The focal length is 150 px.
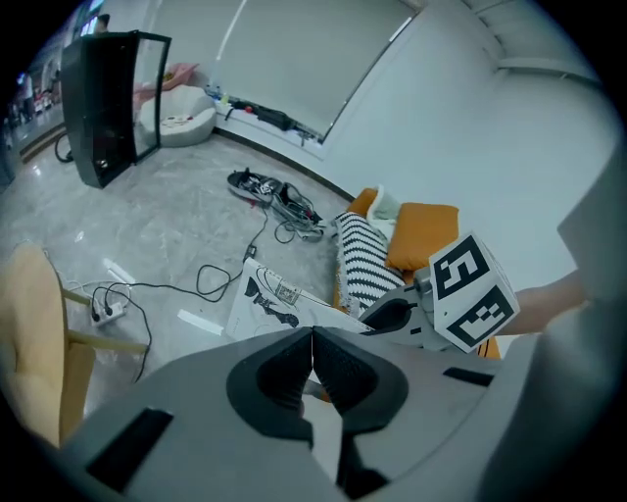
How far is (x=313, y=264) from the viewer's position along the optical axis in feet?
3.408

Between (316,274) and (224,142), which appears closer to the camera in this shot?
(316,274)

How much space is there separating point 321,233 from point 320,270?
0.321m

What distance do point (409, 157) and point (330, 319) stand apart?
1992 mm

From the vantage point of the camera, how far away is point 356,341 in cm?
7.9

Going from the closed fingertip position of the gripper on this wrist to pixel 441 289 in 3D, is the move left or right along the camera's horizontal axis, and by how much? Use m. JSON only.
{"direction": "right", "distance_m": 0.115}

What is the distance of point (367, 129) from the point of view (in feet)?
4.183

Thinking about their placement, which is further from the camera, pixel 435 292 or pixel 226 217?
pixel 226 217

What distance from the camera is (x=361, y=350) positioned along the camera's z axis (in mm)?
68

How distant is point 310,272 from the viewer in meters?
0.985

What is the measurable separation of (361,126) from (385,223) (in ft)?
3.960

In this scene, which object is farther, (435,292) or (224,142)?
(224,142)

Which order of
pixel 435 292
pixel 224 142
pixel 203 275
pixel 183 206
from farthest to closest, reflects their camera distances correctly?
1. pixel 224 142
2. pixel 183 206
3. pixel 203 275
4. pixel 435 292

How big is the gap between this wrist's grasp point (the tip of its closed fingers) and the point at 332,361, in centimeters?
3.5

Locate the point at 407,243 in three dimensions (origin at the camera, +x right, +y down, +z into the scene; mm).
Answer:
(505, -41, 711)

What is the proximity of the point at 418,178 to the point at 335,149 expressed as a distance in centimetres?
108.0

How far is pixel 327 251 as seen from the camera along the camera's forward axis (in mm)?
1178

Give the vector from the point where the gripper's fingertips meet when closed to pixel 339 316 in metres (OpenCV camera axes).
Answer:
(0.028, 0.031, 0.072)

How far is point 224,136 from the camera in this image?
57.01 inches

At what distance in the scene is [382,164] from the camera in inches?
59.21

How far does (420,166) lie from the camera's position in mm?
1381

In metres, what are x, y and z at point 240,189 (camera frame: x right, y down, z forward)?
(-0.524, -0.452, 0.979)

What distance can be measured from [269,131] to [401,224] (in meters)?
1.708

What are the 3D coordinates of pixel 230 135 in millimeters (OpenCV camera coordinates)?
(-1020, -1453, 1443)

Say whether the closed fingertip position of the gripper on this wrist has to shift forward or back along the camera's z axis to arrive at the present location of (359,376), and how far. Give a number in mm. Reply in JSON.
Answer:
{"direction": "back", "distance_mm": 52}

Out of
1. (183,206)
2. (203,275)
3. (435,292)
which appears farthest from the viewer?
(183,206)

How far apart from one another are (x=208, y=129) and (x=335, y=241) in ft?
6.052
